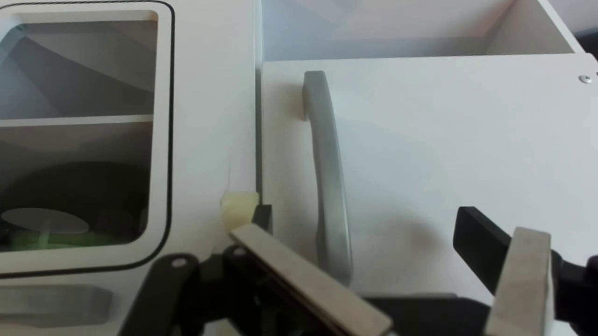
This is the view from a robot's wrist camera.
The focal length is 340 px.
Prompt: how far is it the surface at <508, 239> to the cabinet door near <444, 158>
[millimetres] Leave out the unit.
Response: 87

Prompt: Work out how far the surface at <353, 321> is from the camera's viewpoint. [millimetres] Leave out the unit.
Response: 73

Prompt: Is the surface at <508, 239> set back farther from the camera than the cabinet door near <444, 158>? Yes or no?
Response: no

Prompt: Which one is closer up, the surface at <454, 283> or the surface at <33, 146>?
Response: surface at <454, 283>

